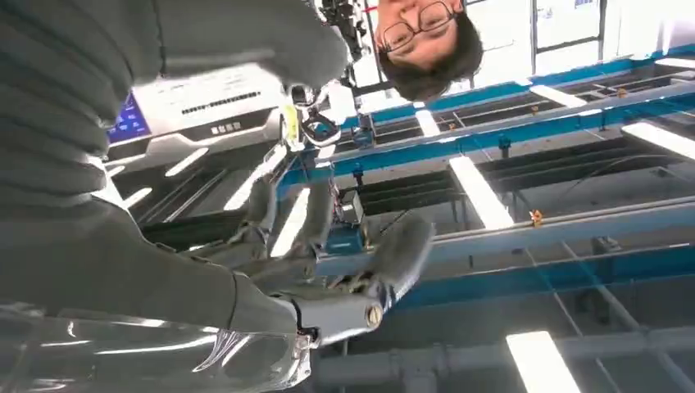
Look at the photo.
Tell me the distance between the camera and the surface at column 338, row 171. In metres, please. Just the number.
5.02

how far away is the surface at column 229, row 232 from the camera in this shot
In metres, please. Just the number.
4.03

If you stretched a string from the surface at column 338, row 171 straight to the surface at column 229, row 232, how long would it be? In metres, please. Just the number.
1.74

